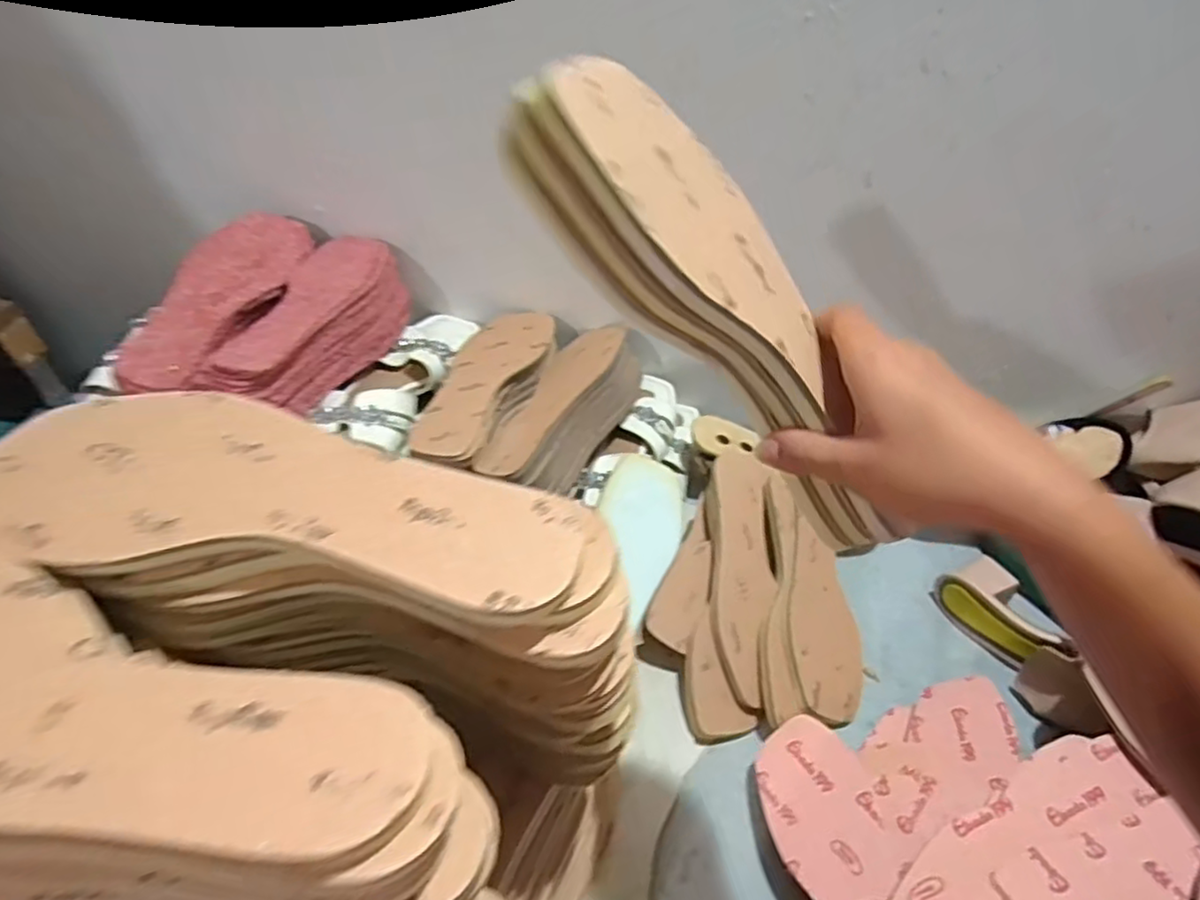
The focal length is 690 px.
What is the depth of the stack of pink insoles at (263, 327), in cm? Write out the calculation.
Opposite edges: (126, 338), (398, 338)
Physical size ≈ 27.7 cm
Size in pixels = 398 − 126 = 272 px
Distance = focal length × physical size ÷ size in pixels = 690 × 27.7 ÷ 272 = 70.3 cm
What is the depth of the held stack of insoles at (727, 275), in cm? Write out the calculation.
Opposite edges: (521, 81), (905, 531)
Physical size ≈ 25.8 cm
Size in pixels = √((905 − 521)² + (531 − 81)²) = 592 px
Distance = focal length × physical size ÷ size in pixels = 690 × 25.8 ÷ 592 = 30.1 cm
